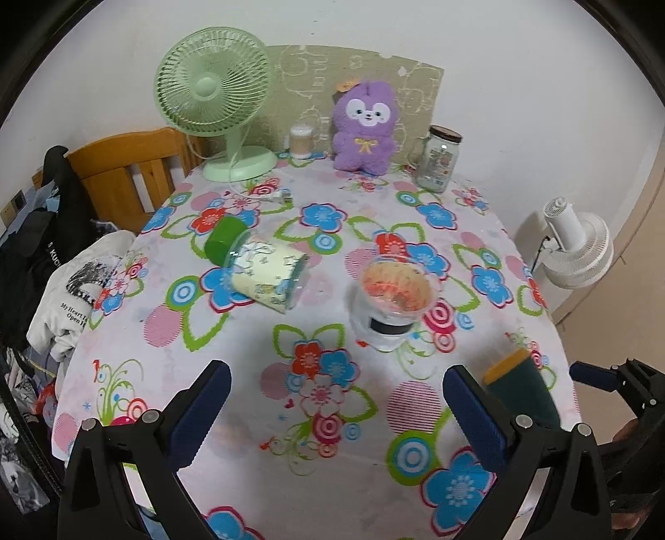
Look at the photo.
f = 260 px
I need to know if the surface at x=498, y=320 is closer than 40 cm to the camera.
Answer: yes
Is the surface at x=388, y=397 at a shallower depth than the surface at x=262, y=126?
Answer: yes
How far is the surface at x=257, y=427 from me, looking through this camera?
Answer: About 19.8 cm from the camera.
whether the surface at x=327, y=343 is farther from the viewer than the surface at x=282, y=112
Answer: no
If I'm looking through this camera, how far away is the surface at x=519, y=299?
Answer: Around 32.7 cm.
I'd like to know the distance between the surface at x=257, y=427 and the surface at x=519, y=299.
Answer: roughly 39.9 cm
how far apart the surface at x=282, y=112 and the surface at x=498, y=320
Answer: Looks like 61.5 cm.
